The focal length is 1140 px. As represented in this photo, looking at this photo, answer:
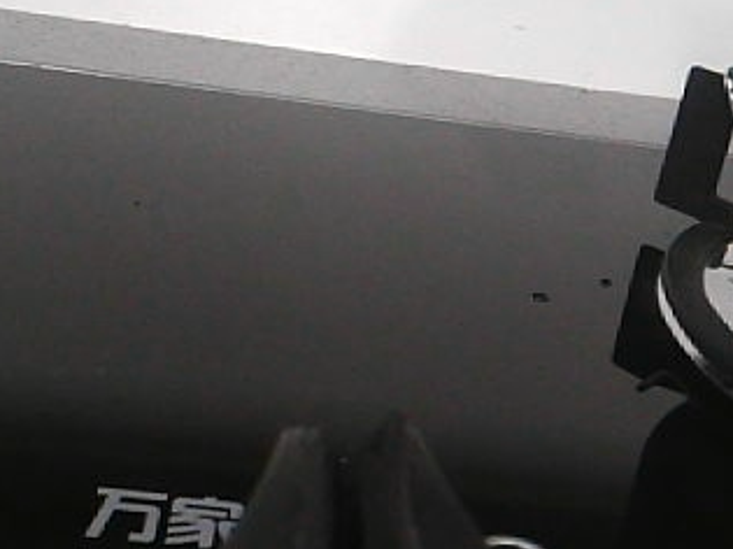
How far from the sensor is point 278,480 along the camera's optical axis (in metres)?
0.100

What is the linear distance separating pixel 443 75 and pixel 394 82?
0.034 meters

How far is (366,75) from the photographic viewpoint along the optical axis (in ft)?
1.765

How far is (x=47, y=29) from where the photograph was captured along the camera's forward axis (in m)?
0.529

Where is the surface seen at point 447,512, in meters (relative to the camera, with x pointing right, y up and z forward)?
(0.007, -0.019, 0.095)

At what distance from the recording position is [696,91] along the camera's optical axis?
1.227ft

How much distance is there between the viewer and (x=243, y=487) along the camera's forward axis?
0.254 meters

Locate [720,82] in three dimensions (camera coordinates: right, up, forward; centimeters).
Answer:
(11.4, 6.2, 36.7)

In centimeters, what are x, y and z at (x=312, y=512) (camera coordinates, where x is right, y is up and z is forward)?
(-0.4, -1.9, 9.4)

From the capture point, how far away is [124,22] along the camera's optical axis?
552 mm

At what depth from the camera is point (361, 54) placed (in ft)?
1.848

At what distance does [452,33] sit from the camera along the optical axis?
0.559 metres

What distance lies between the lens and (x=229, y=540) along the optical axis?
90 mm
